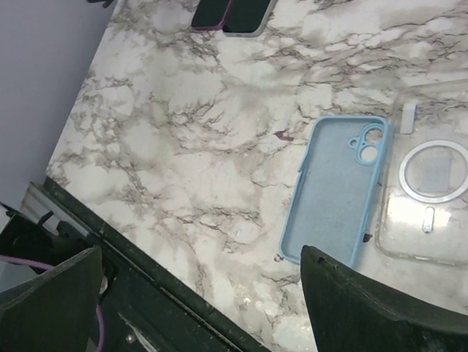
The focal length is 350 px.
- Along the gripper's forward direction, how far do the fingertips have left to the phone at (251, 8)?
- 42.0 centimetres
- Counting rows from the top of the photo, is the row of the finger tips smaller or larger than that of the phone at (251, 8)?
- larger
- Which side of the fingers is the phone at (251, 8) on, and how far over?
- right by 5.8 centimetres
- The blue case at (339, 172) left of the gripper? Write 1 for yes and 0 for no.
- 0
